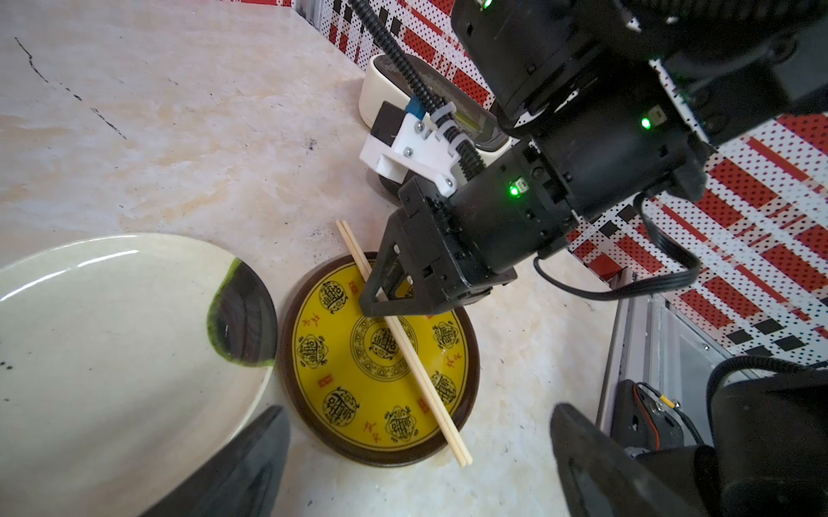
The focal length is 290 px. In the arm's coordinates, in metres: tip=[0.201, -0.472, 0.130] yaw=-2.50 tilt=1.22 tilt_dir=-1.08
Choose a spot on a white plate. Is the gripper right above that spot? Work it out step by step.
White plate: pixel (111, 336)
Going straight down, the gripper lands at: (345, 471)
Gap right in the picture ≈ -0.145 m
Gap up in the picture ≈ 0.053 m
Picture right, in the arm's axes = (cos(yaw), sin(yaw)) = (cos(-2.50), sin(-2.50)) = (-0.801, -0.598)
Picture up, in the arm's axes = (-sin(yaw), cos(yaw)) = (0.598, -0.801)
Move = gap right × picture right + gap up × picture up = -0.145 × (-0.801, -0.598) + 0.053 × (0.598, -0.801) = (0.148, 0.044) m
Goal = tip + move = (0.201, -0.472) + (0.148, 0.044) = (0.349, -0.428) m
Length of the move = √(0.148² + 0.044²) = 0.154 m
Lined up (within 0.02 m)? 0.154 ≥ 0.02, so no
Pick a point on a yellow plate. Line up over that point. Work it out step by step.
Yellow plate: pixel (354, 394)
Going straight down, the gripper lands at: (345, 471)
Gap right in the picture ≈ -0.002 m
Gap up in the picture ≈ 0.040 m
Picture right, in the arm's axes = (cos(yaw), sin(yaw)) = (cos(-2.50), sin(-2.50)) = (-0.801, -0.598)
Picture up, in the arm's axes = (-sin(yaw), cos(yaw)) = (0.598, -0.801)
Move = gap right × picture right + gap up × picture up = -0.002 × (-0.801, -0.598) + 0.040 × (0.598, -0.801) = (0.026, -0.031) m
Goal = tip + move = (0.201, -0.472) + (0.026, -0.031) = (0.227, -0.503) m
Length of the move = √(0.026² + (-0.031)²) = 0.040 m
Lined up to begin with (within 0.02 m)? 0.040 ≥ 0.02, so no
